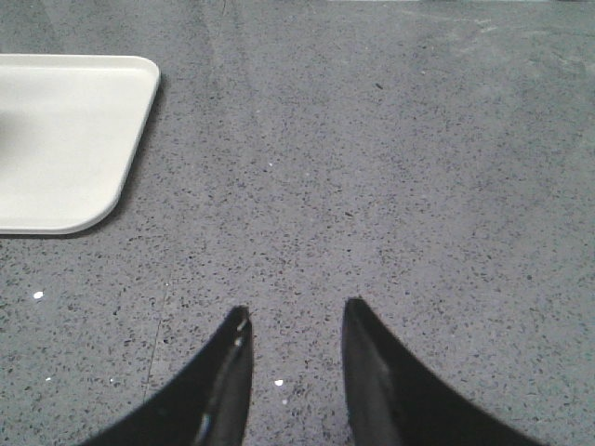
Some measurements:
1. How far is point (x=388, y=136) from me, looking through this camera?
around 39.7cm
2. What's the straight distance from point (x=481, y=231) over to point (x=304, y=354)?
around 15.6cm
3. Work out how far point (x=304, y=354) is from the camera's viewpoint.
around 26.3cm
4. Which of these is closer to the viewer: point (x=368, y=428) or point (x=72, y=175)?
point (x=368, y=428)
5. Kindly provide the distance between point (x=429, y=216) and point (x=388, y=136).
around 9.5cm
